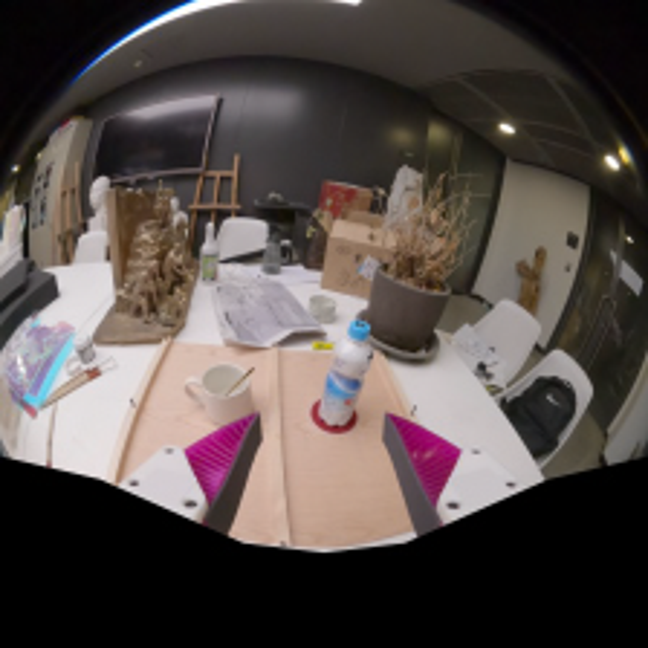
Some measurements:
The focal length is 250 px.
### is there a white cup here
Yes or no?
Yes.

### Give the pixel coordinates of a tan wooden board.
(x=305, y=487)

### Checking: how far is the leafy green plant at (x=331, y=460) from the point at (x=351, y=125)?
I can't tell, because I don't see any leafy green plant.

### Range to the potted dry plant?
Approximately 24 inches.

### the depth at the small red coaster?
Around 17 inches.

